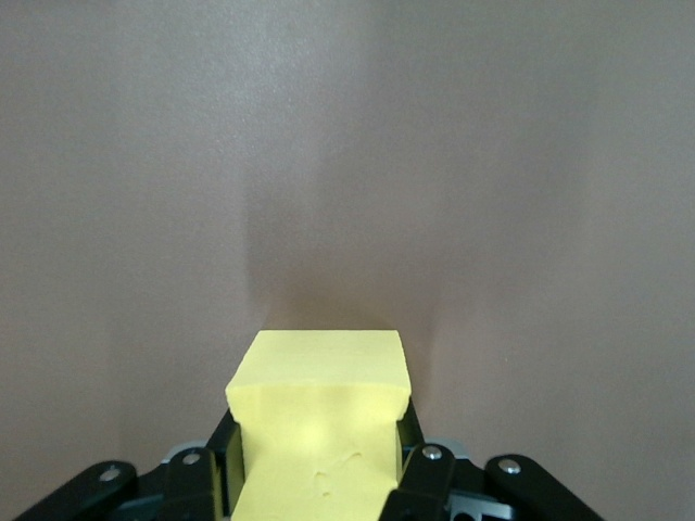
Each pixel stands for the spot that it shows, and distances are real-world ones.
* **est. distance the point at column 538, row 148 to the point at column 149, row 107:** 0.166 metres.
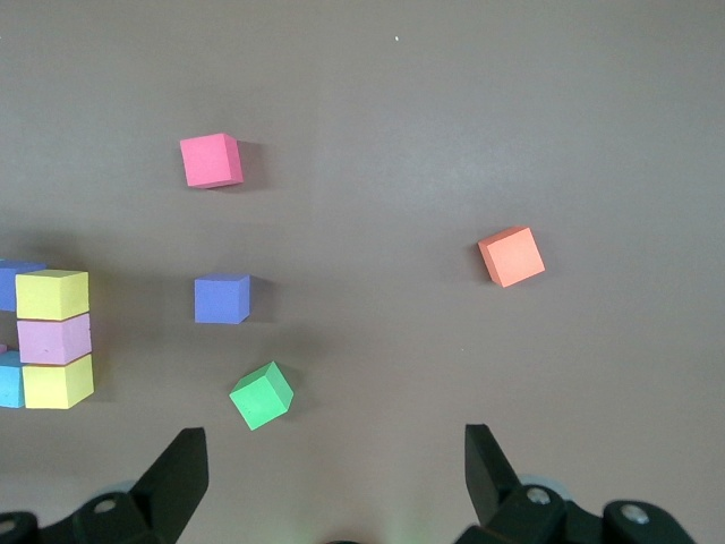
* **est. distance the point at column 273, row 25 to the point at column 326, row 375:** 0.503 metres.
